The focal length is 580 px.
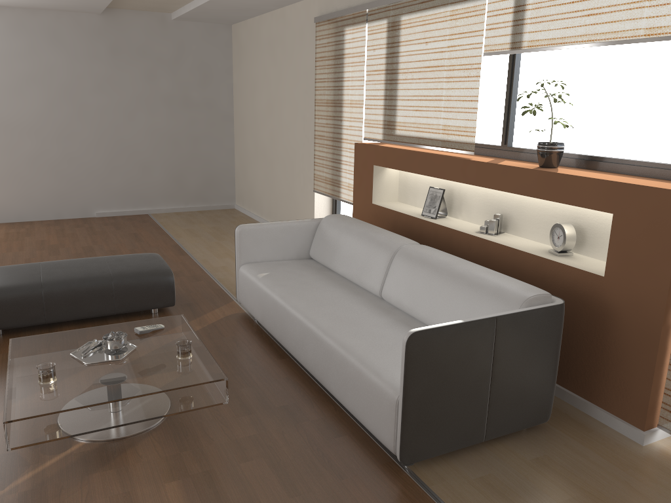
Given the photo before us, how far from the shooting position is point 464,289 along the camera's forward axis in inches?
116

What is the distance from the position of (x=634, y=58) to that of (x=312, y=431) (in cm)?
249

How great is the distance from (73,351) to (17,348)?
287mm

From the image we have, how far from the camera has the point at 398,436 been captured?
7.93 ft

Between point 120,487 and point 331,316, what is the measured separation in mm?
1346

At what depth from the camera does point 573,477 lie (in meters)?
2.49

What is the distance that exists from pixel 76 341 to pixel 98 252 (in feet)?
10.2

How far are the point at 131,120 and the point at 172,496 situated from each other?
6.22 m

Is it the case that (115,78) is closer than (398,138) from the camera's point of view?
No

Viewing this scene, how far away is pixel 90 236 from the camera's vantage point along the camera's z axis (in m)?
6.56

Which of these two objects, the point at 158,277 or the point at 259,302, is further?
the point at 158,277

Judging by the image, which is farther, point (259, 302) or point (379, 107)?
point (379, 107)

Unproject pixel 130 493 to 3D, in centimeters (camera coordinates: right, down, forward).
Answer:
(-82, 97, 232)

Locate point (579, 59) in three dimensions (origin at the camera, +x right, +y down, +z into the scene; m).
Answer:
(1.37, -1.08, 3.27)

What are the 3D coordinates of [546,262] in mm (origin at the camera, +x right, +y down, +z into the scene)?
(1155, 63, 3175)

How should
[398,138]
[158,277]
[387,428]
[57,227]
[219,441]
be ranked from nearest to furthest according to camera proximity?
1. [387,428]
2. [219,441]
3. [158,277]
4. [398,138]
5. [57,227]

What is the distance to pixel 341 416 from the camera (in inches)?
115

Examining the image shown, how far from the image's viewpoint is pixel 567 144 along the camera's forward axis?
3.40m

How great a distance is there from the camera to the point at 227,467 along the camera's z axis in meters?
2.50

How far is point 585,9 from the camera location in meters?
2.90

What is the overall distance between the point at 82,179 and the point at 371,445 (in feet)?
20.1

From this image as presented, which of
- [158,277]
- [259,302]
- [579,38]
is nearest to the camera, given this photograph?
[579,38]

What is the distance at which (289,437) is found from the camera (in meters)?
2.73
